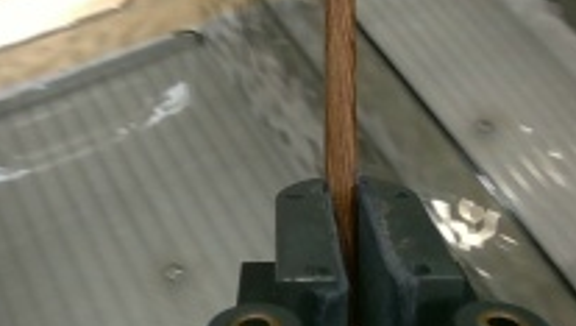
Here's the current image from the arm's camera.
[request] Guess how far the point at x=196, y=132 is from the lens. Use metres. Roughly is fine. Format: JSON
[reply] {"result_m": 0.31}
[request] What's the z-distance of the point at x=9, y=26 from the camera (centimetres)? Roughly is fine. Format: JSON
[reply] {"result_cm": 28}
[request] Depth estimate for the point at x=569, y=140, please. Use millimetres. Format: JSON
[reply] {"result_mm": 324}
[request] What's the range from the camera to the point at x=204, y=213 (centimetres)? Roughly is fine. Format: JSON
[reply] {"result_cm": 28}
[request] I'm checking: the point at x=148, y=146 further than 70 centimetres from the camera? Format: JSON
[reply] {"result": false}
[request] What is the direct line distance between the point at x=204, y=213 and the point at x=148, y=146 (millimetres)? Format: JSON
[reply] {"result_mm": 47}
